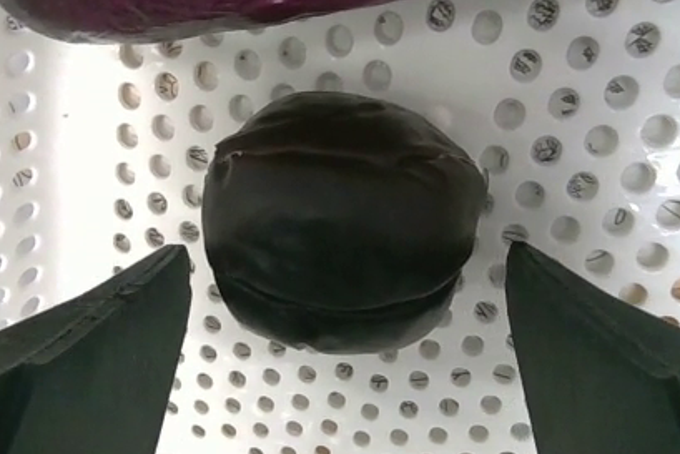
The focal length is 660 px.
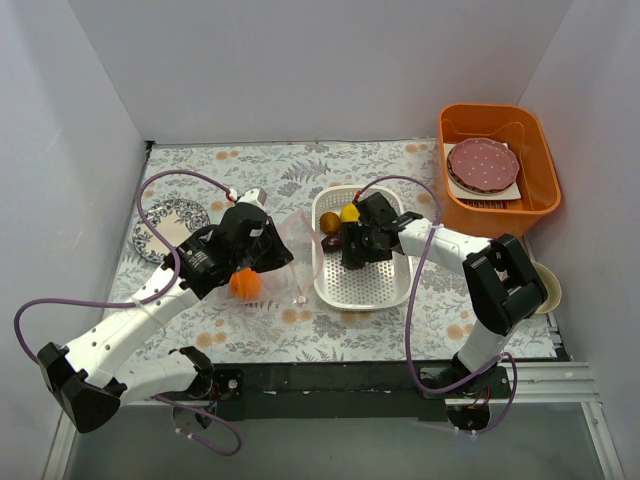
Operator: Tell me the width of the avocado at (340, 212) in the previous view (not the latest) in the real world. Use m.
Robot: 0.053 meters
